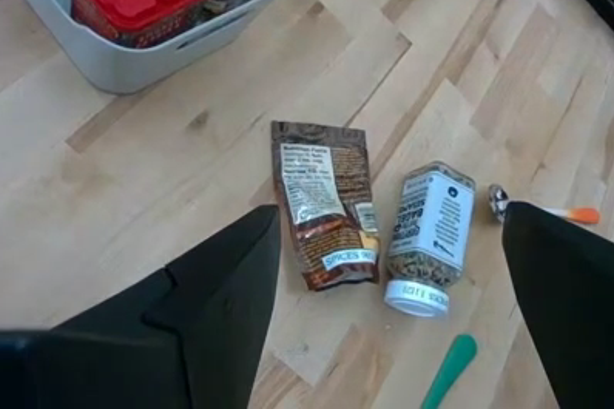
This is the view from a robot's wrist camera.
Q: Tap the spice jar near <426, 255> on its right side, camera view. Does the spice jar end up farther or closer, relative to the brown packet near <320, 152>?
A: closer
Q: Going sideways from the left border of the picture to the brown packet near <320, 152>, would the path cross the spice jar's horizontal position?
A: no
Q: Ranking the objects by how close they appear to the image's bottom edge, closest first, does the spice jar rank above the brown packet near <320, 152>?
A: yes
